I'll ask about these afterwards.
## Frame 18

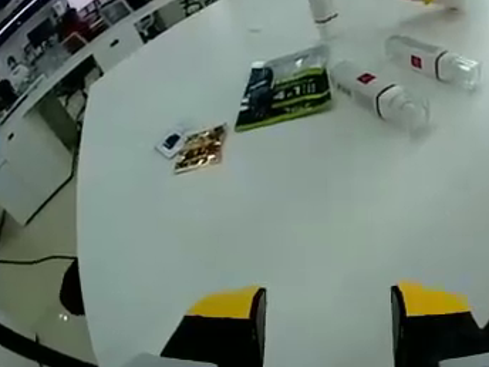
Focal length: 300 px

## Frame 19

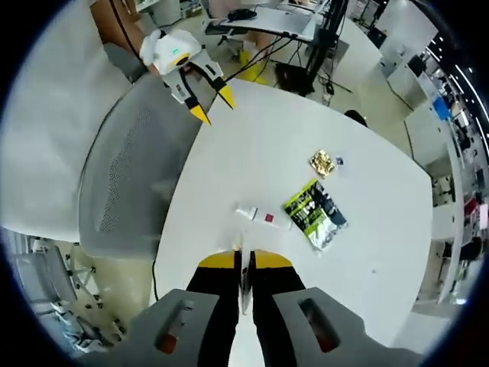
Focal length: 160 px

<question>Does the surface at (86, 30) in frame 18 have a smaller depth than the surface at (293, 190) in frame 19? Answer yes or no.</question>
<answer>No.</answer>
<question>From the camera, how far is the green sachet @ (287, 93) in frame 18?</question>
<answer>Approx. 34.5 cm.</answer>
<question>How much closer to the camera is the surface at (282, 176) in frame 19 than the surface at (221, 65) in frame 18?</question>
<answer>14.0 cm.</answer>
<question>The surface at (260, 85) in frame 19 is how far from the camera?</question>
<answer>Approx. 43.7 cm.</answer>
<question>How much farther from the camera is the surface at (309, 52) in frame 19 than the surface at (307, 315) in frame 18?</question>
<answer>106.8 cm.</answer>
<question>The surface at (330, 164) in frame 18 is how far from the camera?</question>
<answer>Approx. 25.2 cm.</answer>
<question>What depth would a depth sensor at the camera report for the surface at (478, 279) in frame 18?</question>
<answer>Approx. 13.7 cm.</answer>
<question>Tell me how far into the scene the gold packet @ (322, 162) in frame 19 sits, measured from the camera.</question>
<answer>Approx. 38.1 cm.</answer>
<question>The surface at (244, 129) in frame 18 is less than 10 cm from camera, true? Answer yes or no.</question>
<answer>No.</answer>
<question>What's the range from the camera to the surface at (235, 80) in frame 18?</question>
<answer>Approx. 43.7 cm.</answer>
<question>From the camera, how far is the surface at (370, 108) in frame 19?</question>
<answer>Approx. 150.6 cm.</answer>
